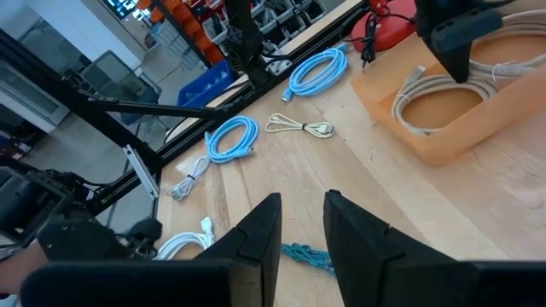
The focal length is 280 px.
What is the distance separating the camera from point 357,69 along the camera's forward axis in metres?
0.56

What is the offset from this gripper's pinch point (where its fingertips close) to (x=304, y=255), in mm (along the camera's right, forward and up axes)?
(27, 241, -108)

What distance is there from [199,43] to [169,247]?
250.3 cm

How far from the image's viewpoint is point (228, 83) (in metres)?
2.27

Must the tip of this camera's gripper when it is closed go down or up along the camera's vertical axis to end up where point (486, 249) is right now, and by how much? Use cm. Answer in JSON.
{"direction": "down", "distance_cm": 7.1}

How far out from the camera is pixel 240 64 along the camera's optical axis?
638 mm

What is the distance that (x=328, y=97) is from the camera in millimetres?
548

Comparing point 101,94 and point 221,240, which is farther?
point 101,94

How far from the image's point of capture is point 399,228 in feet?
1.04

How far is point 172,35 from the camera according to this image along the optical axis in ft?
8.64

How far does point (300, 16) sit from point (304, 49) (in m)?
1.73

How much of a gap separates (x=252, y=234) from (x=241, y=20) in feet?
1.88

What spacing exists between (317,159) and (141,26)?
5.87 metres

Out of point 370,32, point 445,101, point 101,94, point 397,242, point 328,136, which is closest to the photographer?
point 397,242

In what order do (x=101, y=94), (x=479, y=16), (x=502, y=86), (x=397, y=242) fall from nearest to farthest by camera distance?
(x=397, y=242)
(x=479, y=16)
(x=502, y=86)
(x=101, y=94)

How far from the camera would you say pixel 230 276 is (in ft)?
0.12

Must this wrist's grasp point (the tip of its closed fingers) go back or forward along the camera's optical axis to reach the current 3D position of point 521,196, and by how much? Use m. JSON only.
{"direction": "forward", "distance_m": 0.163}

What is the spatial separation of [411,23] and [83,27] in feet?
17.78

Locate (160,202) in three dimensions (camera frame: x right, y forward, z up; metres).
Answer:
(-0.264, 0.642, -0.110)

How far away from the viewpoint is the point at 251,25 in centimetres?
58.6

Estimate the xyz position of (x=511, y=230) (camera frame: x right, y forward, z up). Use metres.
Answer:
(0.224, 0.260, -0.071)

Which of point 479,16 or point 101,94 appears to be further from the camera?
point 101,94

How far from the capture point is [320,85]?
56.5 cm

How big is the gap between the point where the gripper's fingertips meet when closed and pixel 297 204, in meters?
0.32

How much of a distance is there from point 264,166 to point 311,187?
125mm

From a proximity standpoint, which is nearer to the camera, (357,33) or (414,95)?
(414,95)

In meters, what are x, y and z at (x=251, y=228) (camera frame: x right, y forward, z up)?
(-0.006, 0.073, -0.019)
